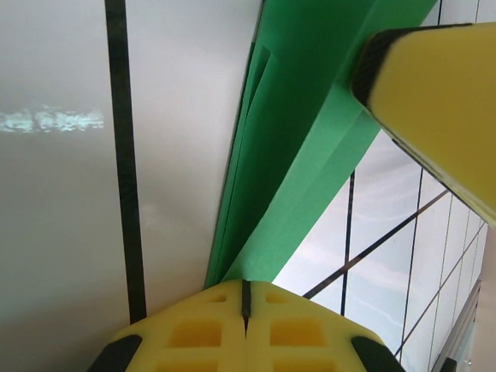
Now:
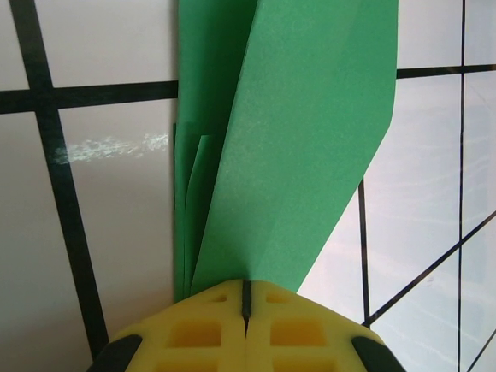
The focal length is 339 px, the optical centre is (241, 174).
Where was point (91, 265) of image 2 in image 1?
[133, 134]
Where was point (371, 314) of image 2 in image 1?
[350, 259]
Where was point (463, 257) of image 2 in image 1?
[418, 227]
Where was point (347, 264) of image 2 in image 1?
[338, 205]
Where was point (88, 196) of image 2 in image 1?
[138, 58]
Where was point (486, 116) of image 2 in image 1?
hidden
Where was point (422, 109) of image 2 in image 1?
hidden
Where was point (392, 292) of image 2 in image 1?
[366, 244]
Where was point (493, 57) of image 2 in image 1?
hidden
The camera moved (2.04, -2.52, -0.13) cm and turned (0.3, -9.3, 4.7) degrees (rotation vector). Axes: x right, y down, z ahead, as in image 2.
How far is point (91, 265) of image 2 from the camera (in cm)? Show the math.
In image 1: (133, 134)
Lens distortion: small
Corrected for the turn = (133, 134) rotated by (-0.3, 9.3, -4.7) degrees = (188, 144)
Parallax in y = 144 - 265 = -121 px
Pixels from centre = 144 - 174 = -30 px
Depth = (focal length · move down - pixels from centre · move ahead) / parallax = (339 · (-2.52) - (-30) · (-0.13)) / (-121) = (-854.28 - 3.9) / (-121) = -858.18 / (-121) = 7.1 cm
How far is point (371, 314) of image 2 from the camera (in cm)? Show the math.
In image 1: (350, 259)
Lens distortion: small
Corrected for the turn = (350, 259) rotated by (-0.3, 9.3, -4.7) degrees = (422, 255)
Parallax in y = 255 - 314 = -59 px
Pixels from centre = 255 - 174 = 81 px
Depth = (focal length · move down - pixels from centre · move ahead) / parallax = (339 · (-2.52) - 81 · (-0.13)) / (-59) = (-854.28 - (-10.53)) / (-59) = -843.75 / (-59) = 14.3 cm
